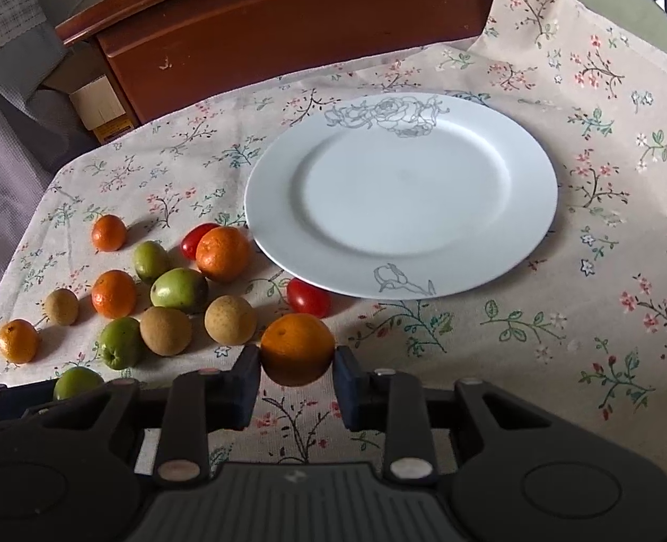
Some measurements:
Is pixel <429, 453> less than 3 centimetres from the camera? Answer: No
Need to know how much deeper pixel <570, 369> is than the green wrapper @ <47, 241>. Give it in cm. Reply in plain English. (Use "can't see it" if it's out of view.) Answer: can't see it
